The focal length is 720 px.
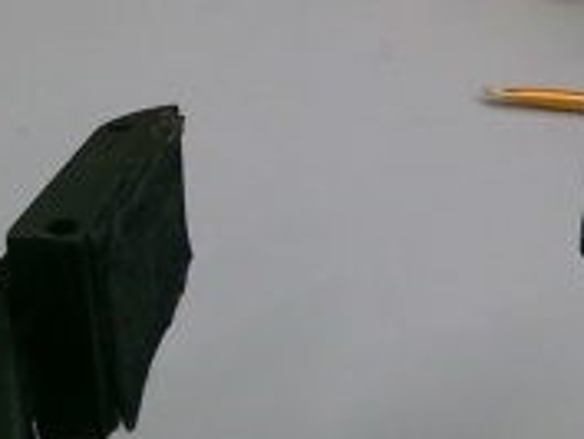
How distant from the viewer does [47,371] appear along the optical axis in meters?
0.081

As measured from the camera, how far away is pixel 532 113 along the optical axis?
0.286 m

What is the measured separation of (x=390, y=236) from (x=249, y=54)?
125mm

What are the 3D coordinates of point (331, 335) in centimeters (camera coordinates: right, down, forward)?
(1.1, 3.1, 20.1)

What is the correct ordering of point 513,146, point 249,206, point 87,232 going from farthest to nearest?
point 513,146 → point 249,206 → point 87,232

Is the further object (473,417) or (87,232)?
(473,417)

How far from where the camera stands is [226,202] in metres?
0.241

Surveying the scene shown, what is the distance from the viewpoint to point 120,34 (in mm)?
324

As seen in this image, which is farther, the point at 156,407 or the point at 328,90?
the point at 328,90

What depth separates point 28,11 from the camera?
33.7 centimetres

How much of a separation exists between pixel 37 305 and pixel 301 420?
0.114m

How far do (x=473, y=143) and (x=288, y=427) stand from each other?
0.139m

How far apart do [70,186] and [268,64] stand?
0.762 feet

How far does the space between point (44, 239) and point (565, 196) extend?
212mm

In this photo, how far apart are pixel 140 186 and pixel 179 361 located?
0.373 feet

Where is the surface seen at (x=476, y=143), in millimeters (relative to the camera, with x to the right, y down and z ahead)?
(71, -29, 270)

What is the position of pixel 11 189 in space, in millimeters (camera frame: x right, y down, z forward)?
(-92, -10, 242)

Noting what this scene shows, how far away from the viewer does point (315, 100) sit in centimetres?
28.9

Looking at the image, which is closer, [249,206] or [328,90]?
[249,206]

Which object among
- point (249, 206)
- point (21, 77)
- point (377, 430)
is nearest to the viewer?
point (377, 430)

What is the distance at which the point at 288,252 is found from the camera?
224 millimetres

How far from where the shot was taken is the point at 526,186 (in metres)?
0.252

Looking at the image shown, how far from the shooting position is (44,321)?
0.079 metres
